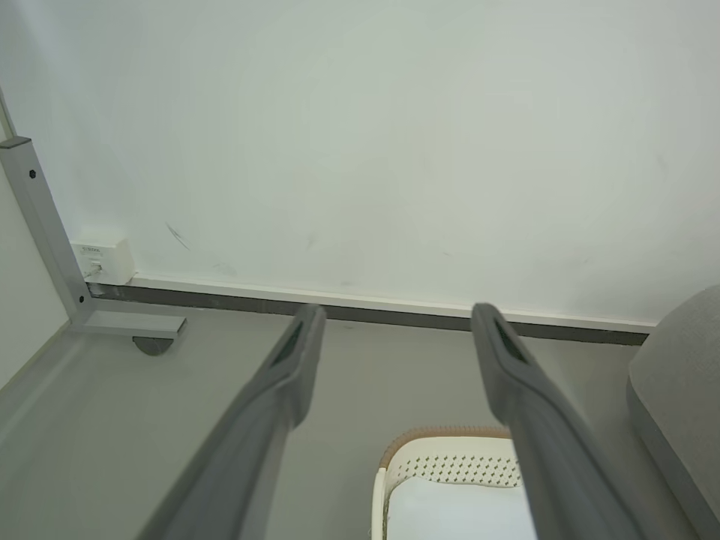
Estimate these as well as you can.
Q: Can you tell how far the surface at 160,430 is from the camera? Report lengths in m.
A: About 0.599 metres.
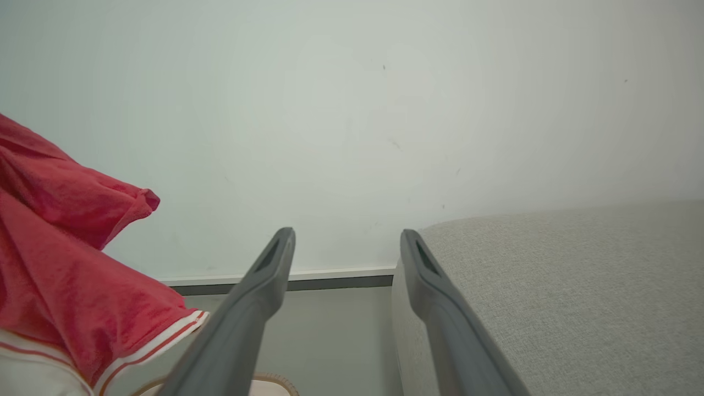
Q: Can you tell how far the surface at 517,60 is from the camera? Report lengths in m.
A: About 0.567 metres.
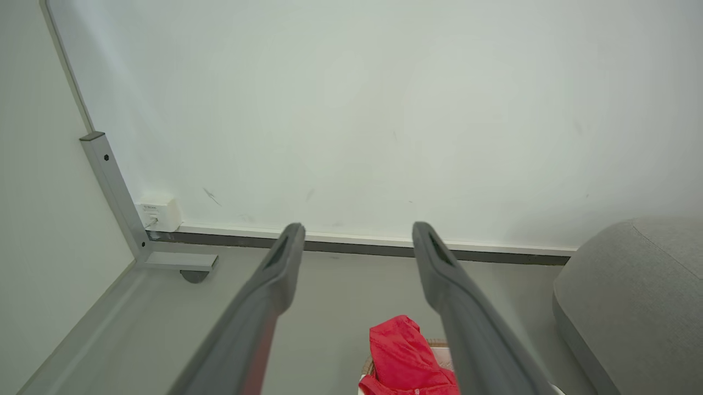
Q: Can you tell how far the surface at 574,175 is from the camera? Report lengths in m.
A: About 0.695 metres.
